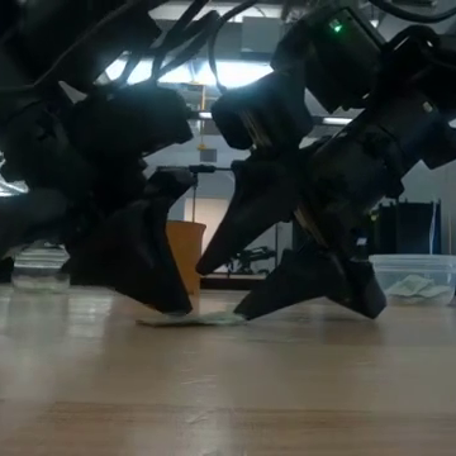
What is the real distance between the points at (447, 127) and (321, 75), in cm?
10.4
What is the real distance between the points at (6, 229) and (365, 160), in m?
0.213
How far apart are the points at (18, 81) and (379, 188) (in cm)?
24.0
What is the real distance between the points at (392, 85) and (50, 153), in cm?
24.7
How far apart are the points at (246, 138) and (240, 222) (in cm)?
6.7
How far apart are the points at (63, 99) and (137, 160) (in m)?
0.059
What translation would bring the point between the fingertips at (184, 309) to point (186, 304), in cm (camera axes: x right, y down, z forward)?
0.2, -0.4, -0.3
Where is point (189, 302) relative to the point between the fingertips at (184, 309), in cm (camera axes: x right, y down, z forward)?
0.3, -0.5, 0.0
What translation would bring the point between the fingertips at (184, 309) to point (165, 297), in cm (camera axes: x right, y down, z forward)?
-1.1, -1.0, -0.8
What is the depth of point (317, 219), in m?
0.310
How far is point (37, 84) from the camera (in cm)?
25.7
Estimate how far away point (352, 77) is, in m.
0.290
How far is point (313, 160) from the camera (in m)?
0.282
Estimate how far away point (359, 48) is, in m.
0.289
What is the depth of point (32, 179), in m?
0.253
